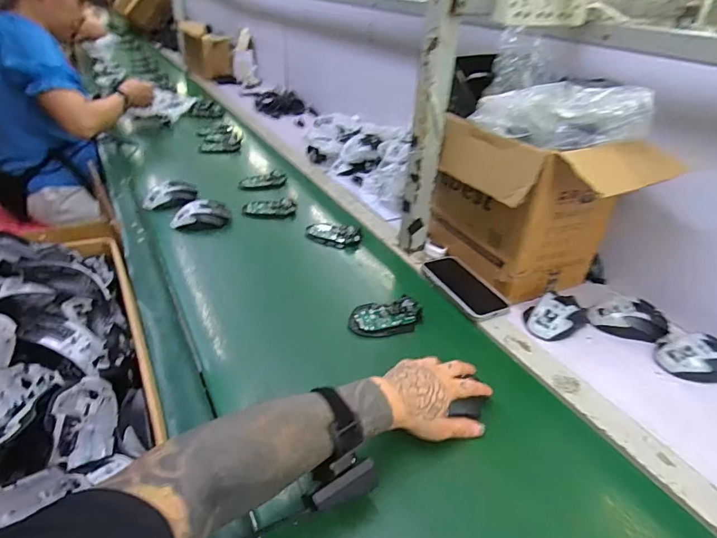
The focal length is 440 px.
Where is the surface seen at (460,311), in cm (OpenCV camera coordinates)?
(16.6, 6.9, 70.6)

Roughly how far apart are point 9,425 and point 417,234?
641 mm

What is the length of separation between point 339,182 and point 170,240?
45.4 centimetres

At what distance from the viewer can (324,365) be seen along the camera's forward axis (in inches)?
23.86

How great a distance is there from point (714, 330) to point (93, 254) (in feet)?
3.370

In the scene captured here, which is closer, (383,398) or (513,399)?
(383,398)

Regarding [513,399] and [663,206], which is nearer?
[513,399]

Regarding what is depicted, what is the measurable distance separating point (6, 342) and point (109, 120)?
94.3 centimetres

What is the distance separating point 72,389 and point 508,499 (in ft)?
1.609

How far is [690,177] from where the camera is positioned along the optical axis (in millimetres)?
674

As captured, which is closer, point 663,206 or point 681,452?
point 681,452

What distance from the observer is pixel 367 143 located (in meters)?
1.167

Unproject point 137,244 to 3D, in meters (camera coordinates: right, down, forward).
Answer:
(-0.413, -0.046, 0.813)

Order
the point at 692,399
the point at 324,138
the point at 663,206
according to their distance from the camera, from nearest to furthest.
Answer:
the point at 692,399
the point at 663,206
the point at 324,138

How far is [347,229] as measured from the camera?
2.873 ft

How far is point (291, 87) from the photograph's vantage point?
187.6cm

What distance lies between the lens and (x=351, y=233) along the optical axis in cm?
87.7

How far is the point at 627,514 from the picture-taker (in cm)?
44.5

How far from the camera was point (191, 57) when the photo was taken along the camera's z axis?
207.7 centimetres

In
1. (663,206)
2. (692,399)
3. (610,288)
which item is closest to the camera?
(692,399)

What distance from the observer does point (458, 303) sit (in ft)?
2.362

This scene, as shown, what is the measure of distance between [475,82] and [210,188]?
634 mm

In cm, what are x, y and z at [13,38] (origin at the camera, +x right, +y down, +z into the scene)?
(-86.0, -57.4, 108.6)
